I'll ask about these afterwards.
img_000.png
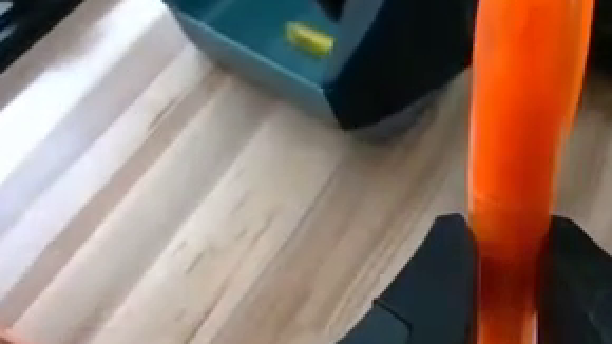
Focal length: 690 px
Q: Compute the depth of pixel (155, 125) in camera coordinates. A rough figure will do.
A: 470 mm
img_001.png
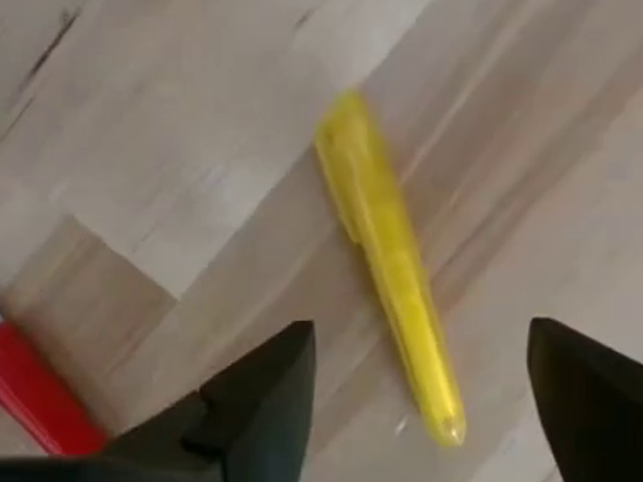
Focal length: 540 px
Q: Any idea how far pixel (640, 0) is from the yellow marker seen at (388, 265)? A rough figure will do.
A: 94 mm
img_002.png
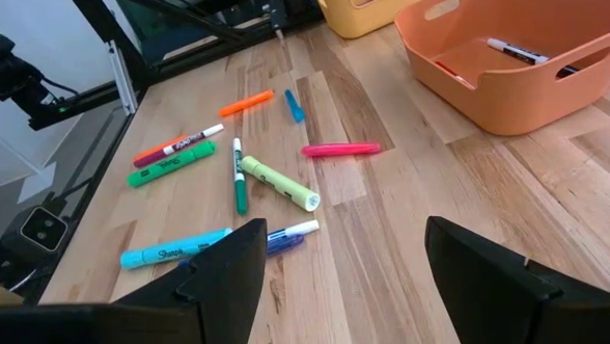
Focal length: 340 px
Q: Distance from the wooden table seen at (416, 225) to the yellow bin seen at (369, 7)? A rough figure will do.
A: 400 mm
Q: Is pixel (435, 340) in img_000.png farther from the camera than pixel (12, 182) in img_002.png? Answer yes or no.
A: no
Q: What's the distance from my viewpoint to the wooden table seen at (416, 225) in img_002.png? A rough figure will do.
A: 273 mm
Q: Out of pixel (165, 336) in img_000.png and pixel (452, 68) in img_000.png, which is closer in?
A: pixel (452, 68) in img_000.png
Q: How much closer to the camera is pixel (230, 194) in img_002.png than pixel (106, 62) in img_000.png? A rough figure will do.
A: 126 mm
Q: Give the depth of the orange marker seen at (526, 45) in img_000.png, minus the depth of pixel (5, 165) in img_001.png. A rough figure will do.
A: -53 mm
